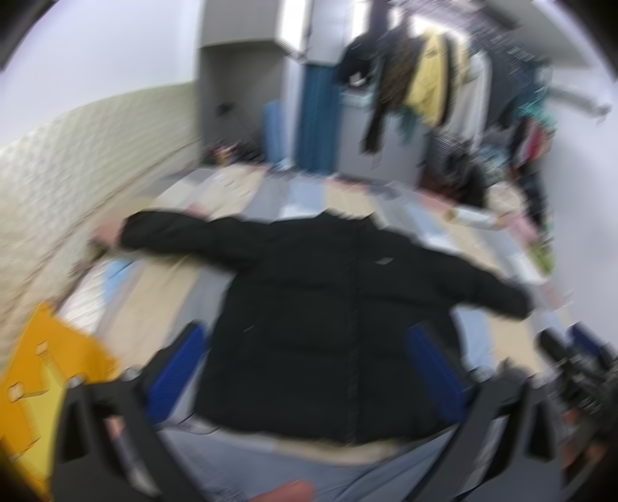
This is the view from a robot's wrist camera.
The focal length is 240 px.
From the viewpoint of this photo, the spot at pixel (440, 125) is 1.128 meters away.
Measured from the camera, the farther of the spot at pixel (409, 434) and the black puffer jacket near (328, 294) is the black puffer jacket near (328, 294).
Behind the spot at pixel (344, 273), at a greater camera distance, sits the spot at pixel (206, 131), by 0.632 meters.
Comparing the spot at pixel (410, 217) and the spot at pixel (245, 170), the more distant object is the spot at pixel (245, 170).
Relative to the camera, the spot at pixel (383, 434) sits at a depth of 0.281 meters.
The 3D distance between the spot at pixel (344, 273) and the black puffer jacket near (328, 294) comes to 0.086 meters.
